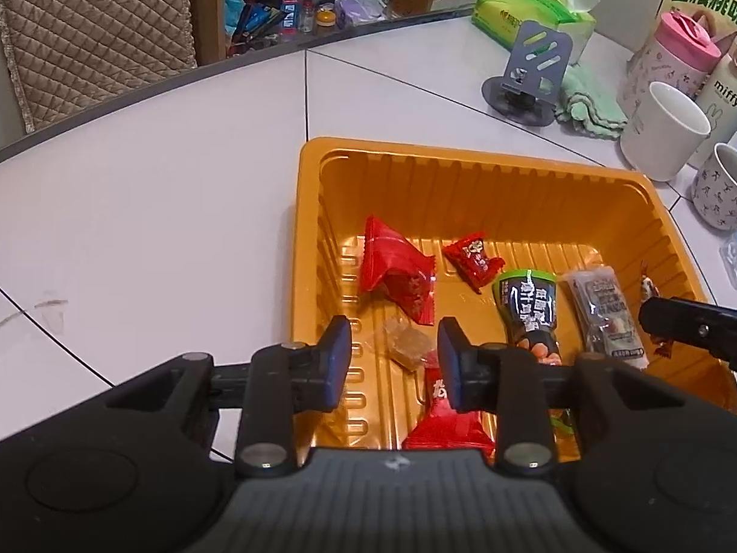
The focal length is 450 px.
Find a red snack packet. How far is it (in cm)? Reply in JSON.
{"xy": [466, 252], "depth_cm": 31.0}
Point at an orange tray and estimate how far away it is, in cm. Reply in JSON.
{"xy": [553, 217], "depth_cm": 33.8}
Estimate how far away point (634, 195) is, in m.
0.328
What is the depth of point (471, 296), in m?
0.308
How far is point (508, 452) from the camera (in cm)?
6.1
